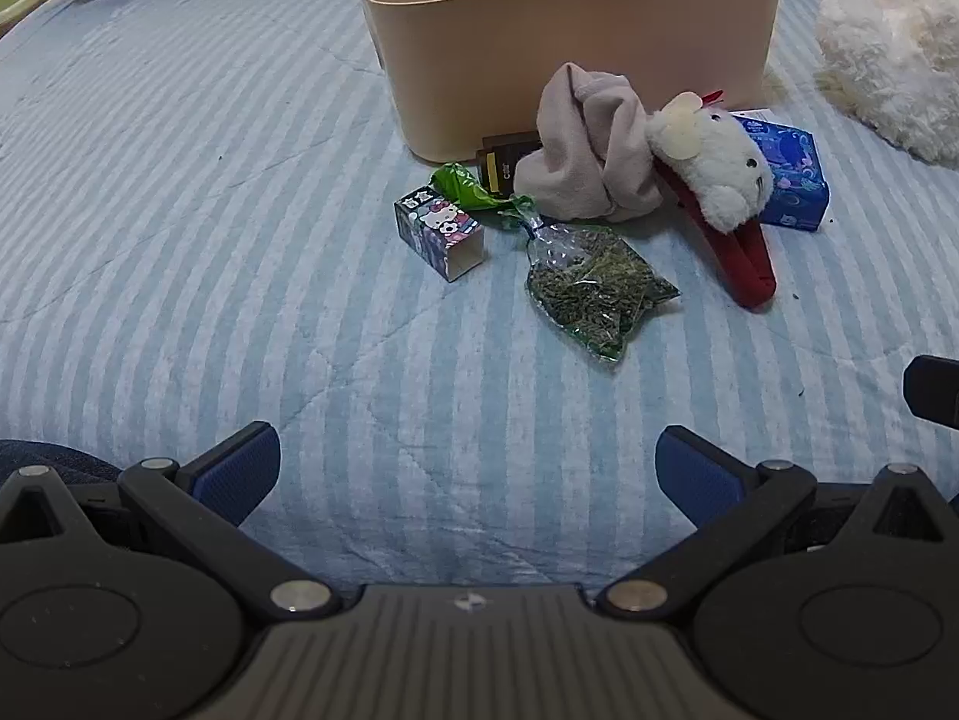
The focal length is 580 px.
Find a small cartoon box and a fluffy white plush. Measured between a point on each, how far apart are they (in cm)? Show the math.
Small cartoon box: at (440, 240), depth ≈ 29.2 cm
Fluffy white plush: at (903, 58), depth ≈ 30.6 cm
Gap across the image ≈ 36.2 cm
Depth gap = 30.6 − 29.2 = 1.4 cm
Straight-line distance = √(gap across the image² + depth gap²) = √(36.2² + 1.4²) = 36.2 cm
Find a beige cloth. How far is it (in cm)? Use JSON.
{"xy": [585, 150], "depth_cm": 27.8}
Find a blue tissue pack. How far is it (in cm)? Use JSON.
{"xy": [791, 169], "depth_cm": 28.4}
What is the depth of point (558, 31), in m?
0.309
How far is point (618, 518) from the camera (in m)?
0.209
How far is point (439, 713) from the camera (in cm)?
4.3
